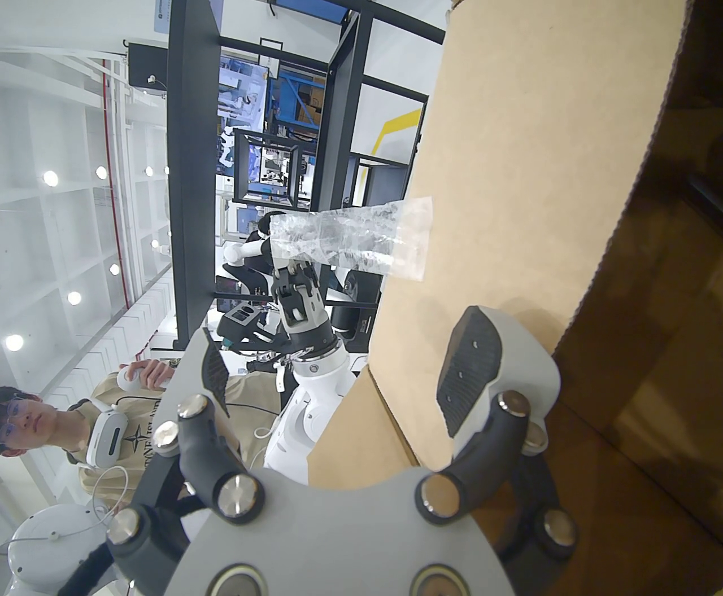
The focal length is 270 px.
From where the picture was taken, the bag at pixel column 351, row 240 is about 19.3 cm away.
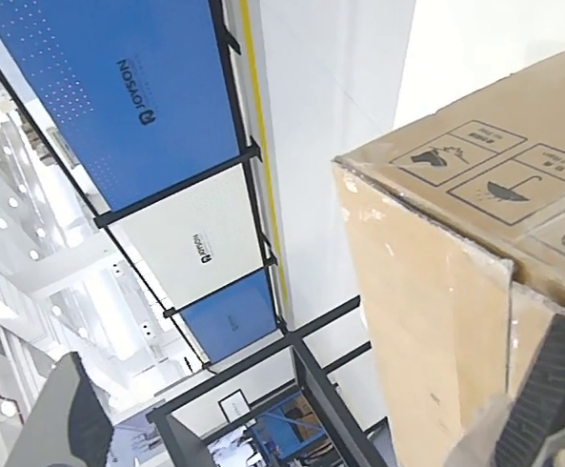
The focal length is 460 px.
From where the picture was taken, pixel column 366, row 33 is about 162.2 cm away.
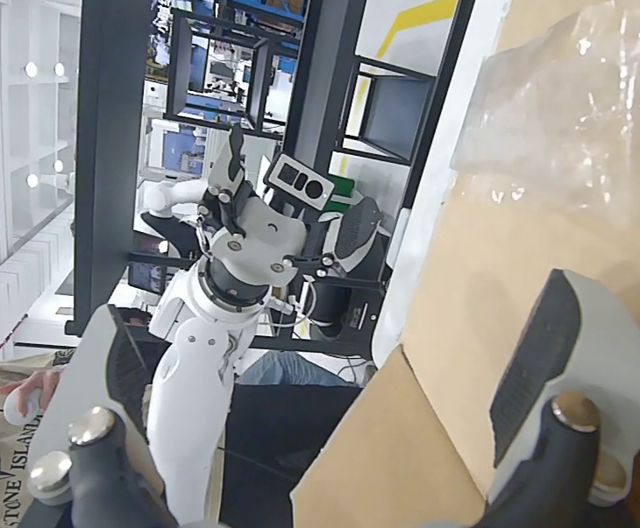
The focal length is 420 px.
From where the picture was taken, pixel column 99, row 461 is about 7.4 cm away.
